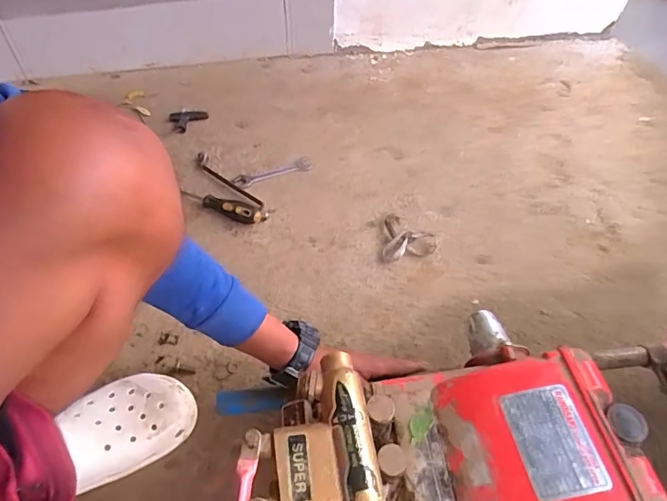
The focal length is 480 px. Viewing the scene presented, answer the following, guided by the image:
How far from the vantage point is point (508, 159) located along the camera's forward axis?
0.99 metres

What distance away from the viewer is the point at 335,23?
3.788 feet

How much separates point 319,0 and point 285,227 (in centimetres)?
60.4

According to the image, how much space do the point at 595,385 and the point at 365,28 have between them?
1.04m

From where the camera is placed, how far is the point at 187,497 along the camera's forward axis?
563mm

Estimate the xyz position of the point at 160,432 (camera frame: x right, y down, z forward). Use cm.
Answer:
(-20.3, 21.4, 56.6)

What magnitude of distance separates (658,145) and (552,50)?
0.42 m

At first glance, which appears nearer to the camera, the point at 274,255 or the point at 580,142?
the point at 274,255

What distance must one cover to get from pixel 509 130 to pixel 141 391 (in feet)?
2.92

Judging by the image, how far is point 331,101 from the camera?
1.06 meters

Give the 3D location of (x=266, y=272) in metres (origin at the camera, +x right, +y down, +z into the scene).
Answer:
(-0.107, 0.035, 0.769)

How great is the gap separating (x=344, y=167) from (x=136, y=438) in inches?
23.25

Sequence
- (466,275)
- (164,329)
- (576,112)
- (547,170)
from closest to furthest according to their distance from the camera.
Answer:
(164,329) < (466,275) < (547,170) < (576,112)

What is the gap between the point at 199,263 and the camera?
0.48 meters

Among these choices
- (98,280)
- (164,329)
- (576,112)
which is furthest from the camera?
(576,112)

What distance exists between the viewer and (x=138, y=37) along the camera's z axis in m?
1.23

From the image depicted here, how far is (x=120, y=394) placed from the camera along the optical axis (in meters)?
0.59

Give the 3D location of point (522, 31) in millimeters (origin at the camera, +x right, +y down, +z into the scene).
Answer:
(547, -631, 1390)

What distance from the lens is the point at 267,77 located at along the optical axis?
3.705 ft

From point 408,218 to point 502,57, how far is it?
26.76 inches

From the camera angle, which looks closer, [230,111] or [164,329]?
[164,329]

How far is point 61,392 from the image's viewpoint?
0.34 m

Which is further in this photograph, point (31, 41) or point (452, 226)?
point (31, 41)
